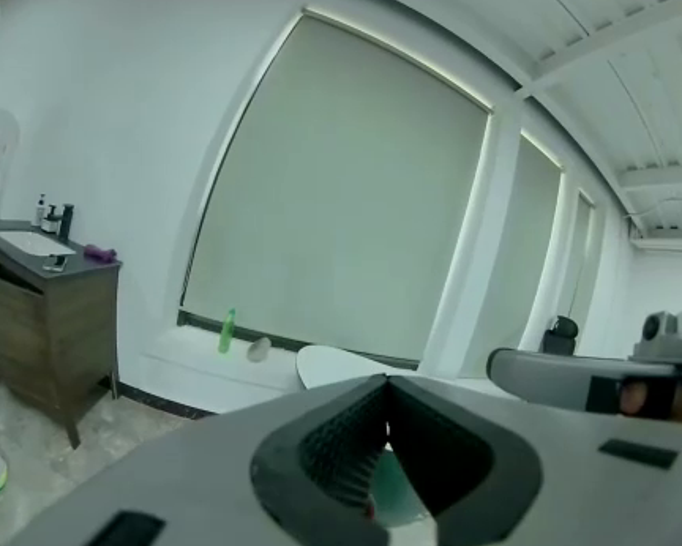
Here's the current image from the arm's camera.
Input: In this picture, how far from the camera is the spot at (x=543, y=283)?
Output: 6 ft.
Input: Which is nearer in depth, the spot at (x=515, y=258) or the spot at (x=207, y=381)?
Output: The spot at (x=207, y=381).
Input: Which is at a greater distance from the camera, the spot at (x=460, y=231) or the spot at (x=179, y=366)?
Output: The spot at (x=460, y=231).
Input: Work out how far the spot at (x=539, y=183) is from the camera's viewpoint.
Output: 5 ft.
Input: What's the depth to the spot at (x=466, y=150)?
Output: 5 ft.
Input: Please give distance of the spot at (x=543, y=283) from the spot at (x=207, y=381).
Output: 9 ft.
